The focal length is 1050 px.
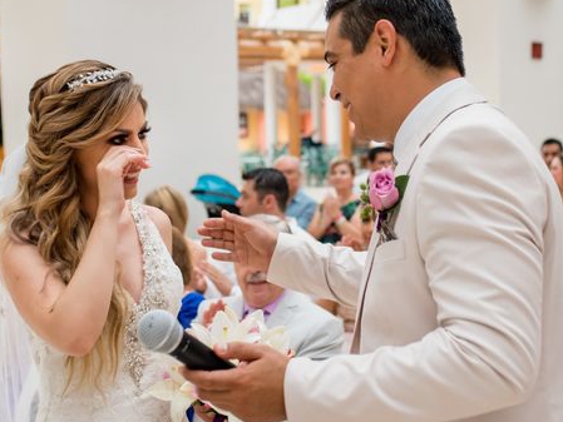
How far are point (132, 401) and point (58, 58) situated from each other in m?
3.08

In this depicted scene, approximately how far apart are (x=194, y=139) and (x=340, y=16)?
4.37 meters

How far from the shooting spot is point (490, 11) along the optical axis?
8.52 meters

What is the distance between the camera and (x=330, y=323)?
3842mm

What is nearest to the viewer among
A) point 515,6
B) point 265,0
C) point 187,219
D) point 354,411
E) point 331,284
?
point 354,411

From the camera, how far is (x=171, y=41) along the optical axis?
579cm

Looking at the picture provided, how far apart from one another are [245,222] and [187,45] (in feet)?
12.8

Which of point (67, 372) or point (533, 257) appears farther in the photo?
point (67, 372)

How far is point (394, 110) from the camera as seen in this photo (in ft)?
5.65

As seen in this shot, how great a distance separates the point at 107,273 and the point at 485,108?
982 mm

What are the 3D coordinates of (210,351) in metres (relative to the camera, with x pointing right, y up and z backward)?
(-0.10, -0.20, -1.50)

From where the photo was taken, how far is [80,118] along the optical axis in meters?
2.39

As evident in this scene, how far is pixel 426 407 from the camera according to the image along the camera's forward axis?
1451mm

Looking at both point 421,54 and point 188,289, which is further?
point 188,289

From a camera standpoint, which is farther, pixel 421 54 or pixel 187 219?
pixel 187 219

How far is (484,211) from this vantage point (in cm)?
148

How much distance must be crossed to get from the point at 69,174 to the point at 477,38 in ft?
22.2

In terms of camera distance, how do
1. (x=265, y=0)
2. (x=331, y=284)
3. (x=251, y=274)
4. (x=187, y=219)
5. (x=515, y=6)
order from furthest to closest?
1. (x=265, y=0)
2. (x=515, y=6)
3. (x=187, y=219)
4. (x=251, y=274)
5. (x=331, y=284)

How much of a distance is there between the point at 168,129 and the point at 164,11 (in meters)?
0.65

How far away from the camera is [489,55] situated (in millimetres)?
8638

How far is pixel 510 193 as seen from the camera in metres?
1.49

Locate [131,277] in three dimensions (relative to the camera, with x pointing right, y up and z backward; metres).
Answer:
(-0.36, -0.16, -2.48)

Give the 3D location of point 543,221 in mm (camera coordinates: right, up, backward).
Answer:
(385, -15, -1544)
